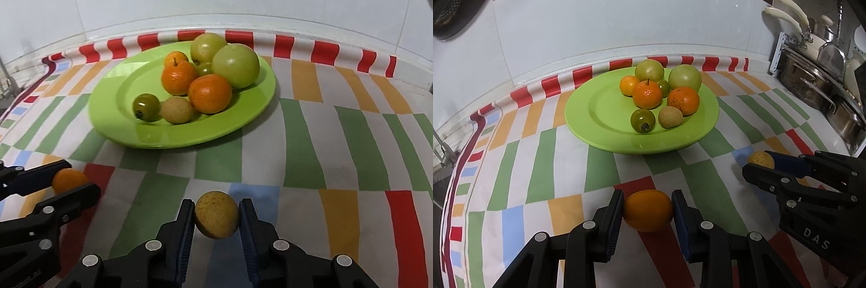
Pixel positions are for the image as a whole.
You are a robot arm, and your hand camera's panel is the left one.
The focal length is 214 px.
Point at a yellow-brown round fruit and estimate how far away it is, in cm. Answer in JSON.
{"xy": [216, 219], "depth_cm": 10.2}
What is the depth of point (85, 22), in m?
0.30
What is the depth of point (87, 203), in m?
0.12
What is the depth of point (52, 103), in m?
0.26
